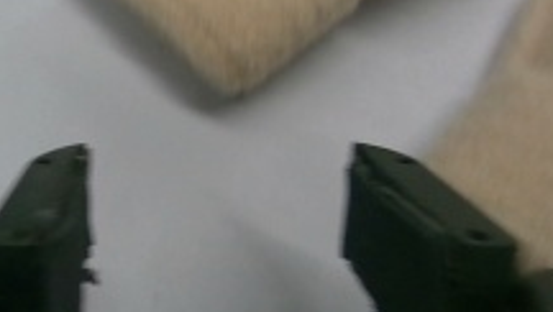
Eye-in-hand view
**Could you estimate how far the point at column 177, row 285 is from the camera? Reply in plain English.**
4.8 in.

**Could you work out the distance between the point at column 216, row 67 and the point at column 487, row 21? Reply in plain English.**
Roughly 3.6 in.

**Nearer to camera: the point at column 487, row 21, or the point at column 216, row 67? Reply in plain English.**
The point at column 216, row 67, I think.

**Compute the depth of the point at column 249, row 98 in camera coordinates. Reply in plain English.**
6.0 in from the camera.

**Please report the distance between the lens and the point at column 382, row 24. Reply in plain English.**
It's about 6.9 in away.

**How far back from the lens is the point at column 293, row 310? Reply in plain English.**
Around 4.9 in.

